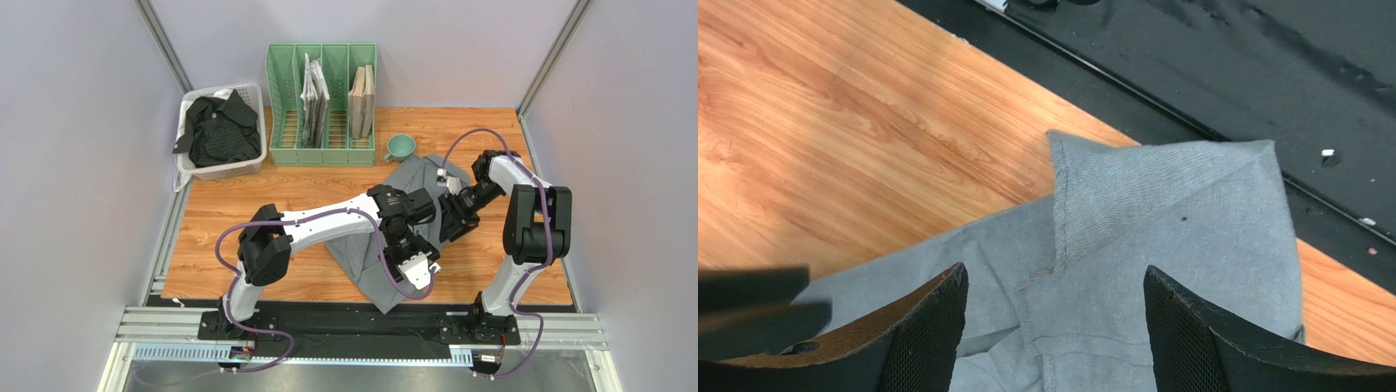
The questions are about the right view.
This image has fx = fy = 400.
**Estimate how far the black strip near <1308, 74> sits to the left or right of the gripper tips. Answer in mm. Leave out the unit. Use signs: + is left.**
-128

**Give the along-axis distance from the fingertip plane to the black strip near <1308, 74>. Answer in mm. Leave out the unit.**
111

